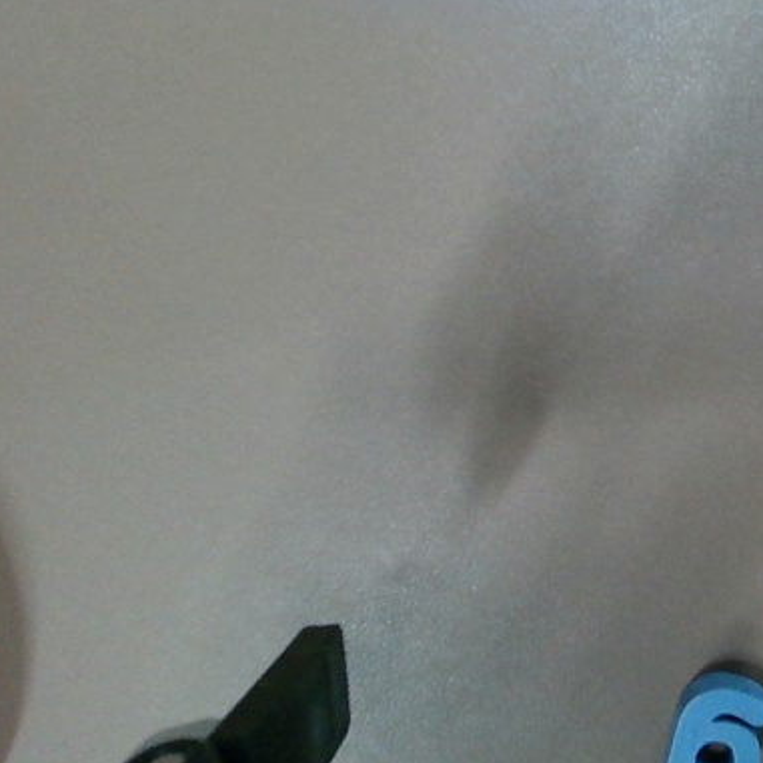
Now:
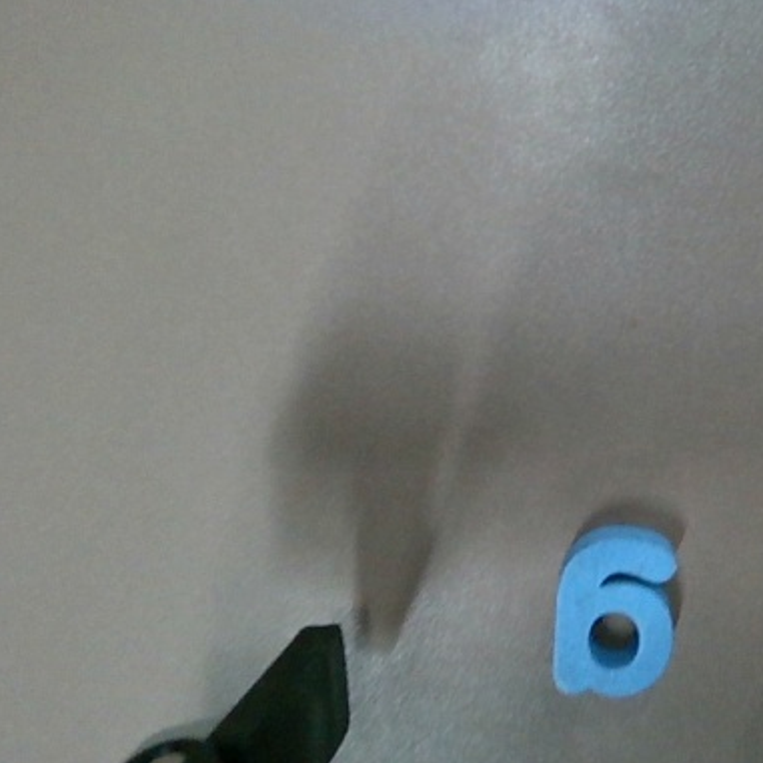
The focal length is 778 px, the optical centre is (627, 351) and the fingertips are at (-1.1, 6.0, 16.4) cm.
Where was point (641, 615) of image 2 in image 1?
[739, 747]
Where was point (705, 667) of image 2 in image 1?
out of view
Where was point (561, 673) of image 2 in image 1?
out of view
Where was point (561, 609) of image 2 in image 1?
[679, 734]
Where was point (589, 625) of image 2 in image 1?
[698, 748]
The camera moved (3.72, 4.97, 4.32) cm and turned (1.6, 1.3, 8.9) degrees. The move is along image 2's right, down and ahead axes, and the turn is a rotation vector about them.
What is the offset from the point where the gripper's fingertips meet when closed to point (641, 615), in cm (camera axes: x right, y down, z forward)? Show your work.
Same point in image 1: (739, 747)
Lens distortion: small
Corrected for the turn = (739, 747) rotated by (-1.6, -1.3, -8.9) degrees = (785, 752)
Parallax in x = 785 − 641 = 144 px
Pixels from centre = 785 − 627 = 158 px
Depth = (focal length × move right − pixels from centre × move ahead) / parallax = (778 × 3.72 − 158 × 4.32) / 144 = (2894.16 − 682.56) / 144 = 2211.6 / 144 = 15.4 cm
Right of the camera = (x − centre x) × depth / focal length = (641 − 627) × 15.4 / 778 = 0.3 cm
Down from the camera = (y − centre y) × depth / focal length = (615 − 351) × 15.4 / 778 = 5.2 cm
Offset = (right, down, depth) − fingertips = (0.3, 5.2, 15.4) − (-1.1, 6.0, 16.4) = (1.4, -0.8, -1.0) cm
Between the fingers? yes
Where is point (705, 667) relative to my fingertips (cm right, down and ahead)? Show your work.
Same point in image 1: out of view, so can't triangulate
Estimated depth ≈ 16.0 cm
Right of the camera = (x − centre x) × depth / focal length = (705 − 627) × 16.0 / 778 = 1.6 cm
Down from the camera = (y − centre y) × depth / focal length = (667 − 351) × 16.0 / 778 = 6.5 cm
Offset = (right, down, depth) − fingertips = (1.6, 6.5, 16.0) − (-1.1, 6.0, 16.4) = (2.7, 0.5, -0.4) cm
Between the fingers? maybe
